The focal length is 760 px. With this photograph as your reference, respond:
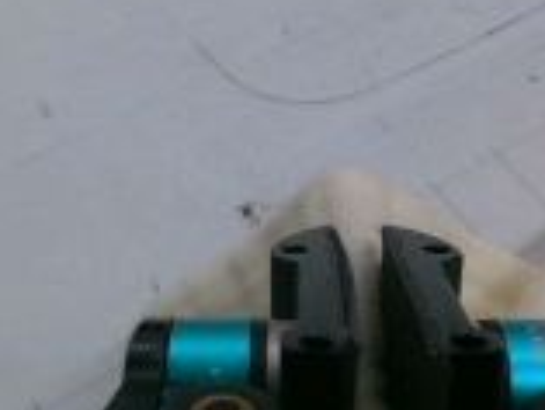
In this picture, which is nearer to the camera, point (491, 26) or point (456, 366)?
point (456, 366)

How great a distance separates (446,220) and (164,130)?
70 mm

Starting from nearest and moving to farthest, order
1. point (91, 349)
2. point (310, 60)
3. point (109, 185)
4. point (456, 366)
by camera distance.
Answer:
point (456, 366)
point (91, 349)
point (109, 185)
point (310, 60)

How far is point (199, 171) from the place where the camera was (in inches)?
6.96

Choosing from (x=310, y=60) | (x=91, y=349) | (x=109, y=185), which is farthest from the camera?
(x=310, y=60)

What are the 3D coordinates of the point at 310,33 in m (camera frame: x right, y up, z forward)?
(0.010, 0.045, 0.204)

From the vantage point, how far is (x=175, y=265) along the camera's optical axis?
0.16 meters

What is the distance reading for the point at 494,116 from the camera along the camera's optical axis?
0.19 m

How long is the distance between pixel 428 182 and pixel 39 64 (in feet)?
0.33

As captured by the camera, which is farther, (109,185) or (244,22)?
(244,22)

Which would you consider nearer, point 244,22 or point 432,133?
point 432,133

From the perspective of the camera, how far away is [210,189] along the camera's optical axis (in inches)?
6.84

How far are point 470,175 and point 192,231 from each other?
0.07m

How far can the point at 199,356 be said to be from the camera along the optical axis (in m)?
0.08

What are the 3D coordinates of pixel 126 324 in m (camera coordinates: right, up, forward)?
(-0.030, -0.025, 0.153)

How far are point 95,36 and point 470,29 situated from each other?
0.329ft

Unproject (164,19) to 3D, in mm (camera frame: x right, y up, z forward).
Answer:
(-29, 49, 206)

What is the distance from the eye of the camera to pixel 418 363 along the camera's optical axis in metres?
0.08

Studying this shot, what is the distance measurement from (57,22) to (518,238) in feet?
0.43

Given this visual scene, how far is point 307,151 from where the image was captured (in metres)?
0.18

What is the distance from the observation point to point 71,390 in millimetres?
145

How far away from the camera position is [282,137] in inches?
7.23

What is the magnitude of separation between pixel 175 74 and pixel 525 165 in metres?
0.09
